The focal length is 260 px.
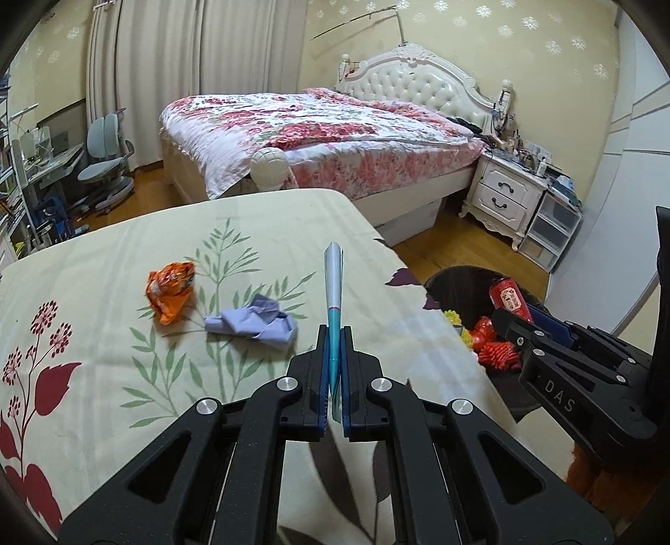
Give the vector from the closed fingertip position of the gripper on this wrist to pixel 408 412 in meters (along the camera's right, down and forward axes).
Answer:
(0.020, 0.005, -0.068)

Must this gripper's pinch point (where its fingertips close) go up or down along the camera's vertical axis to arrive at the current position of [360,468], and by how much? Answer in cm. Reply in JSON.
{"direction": "down", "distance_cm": 8.7}

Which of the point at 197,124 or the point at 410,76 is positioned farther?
the point at 410,76

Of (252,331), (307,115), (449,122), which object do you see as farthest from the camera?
(449,122)

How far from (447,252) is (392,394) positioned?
4.924ft

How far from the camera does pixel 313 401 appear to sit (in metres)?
0.071

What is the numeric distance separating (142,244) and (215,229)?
0.102 meters

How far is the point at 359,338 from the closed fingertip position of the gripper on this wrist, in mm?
77

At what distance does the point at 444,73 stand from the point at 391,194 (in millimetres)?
1676

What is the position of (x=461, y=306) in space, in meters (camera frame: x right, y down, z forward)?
(0.217, 0.062, 0.408)

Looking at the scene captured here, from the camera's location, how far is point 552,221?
1286mm

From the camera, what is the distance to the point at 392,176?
3.064 ft

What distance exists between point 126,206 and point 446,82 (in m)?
2.848

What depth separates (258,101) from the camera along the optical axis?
1639 mm

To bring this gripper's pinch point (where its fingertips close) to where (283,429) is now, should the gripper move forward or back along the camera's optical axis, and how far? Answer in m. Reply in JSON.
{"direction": "back", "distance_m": 0.069}

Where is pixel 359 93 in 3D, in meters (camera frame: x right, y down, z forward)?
(0.247, -1.892, 2.290)

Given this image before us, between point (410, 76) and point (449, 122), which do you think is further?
point (410, 76)

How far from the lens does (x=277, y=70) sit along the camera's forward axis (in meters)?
2.321

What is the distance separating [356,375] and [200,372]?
0.442 feet

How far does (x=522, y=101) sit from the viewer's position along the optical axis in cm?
129.9

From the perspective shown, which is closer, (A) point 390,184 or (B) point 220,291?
(B) point 220,291

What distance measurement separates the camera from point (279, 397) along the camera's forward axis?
68mm

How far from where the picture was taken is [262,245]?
276 millimetres

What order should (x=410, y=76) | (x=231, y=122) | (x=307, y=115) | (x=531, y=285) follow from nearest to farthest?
(x=231, y=122), (x=307, y=115), (x=531, y=285), (x=410, y=76)

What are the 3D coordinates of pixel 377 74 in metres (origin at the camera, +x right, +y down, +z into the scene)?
(0.424, -1.981, 2.041)

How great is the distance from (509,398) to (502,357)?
0.281 feet

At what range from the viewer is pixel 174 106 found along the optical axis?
4.090 ft
